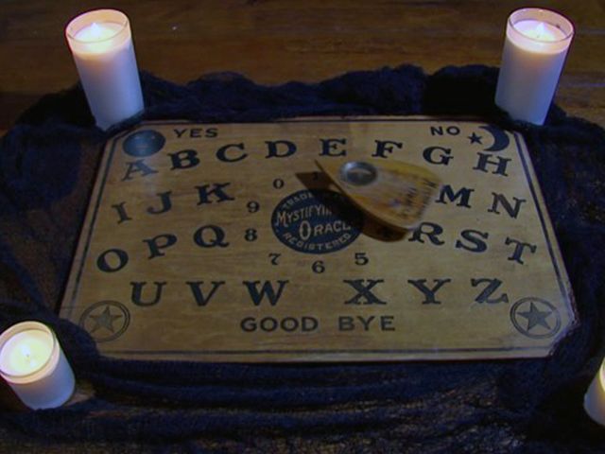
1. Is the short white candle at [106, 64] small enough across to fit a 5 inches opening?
Yes
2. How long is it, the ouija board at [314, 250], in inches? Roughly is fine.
17 inches
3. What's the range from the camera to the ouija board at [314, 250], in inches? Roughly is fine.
38 inches
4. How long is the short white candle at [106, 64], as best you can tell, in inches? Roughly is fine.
4 inches
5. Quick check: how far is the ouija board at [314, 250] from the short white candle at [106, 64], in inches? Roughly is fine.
11 inches
